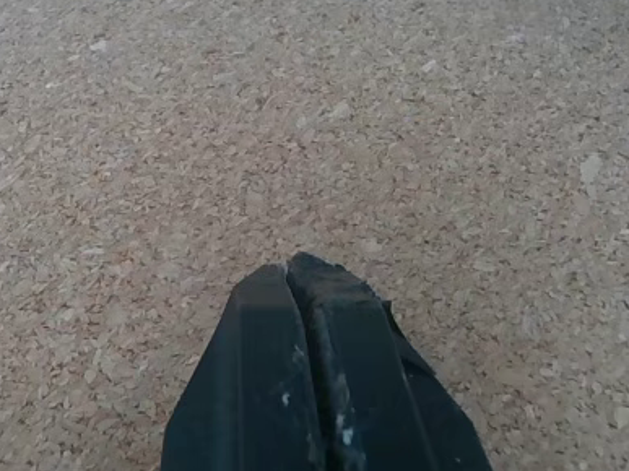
Measured from the camera, the surface at (x=85, y=233) is 11.5 centimeters away.
The vector from the surface at (x=498, y=293) to the surface at (x=464, y=44) has a length of 6.7 centimeters.
Of the surface at (x=278, y=28) and the surface at (x=28, y=143), the one sitting further away is the surface at (x=278, y=28).
Of the surface at (x=624, y=216) and the surface at (x=464, y=44), the lower depth value goes to the surface at (x=624, y=216).
The distance from the camera to the surface at (x=254, y=239) comes out to 11.5 centimeters.
The 3D distance between the surface at (x=624, y=216) and the surface at (x=85, y=233) comes to 9.8 centimeters.
